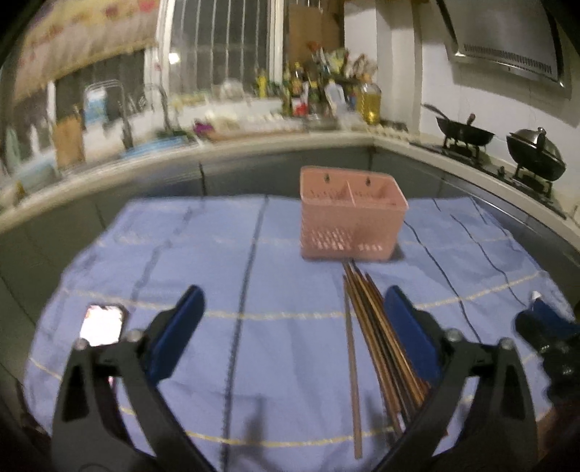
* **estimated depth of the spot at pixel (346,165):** 934mm
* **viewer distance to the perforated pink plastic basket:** 312mm
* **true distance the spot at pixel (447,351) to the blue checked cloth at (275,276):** 278mm
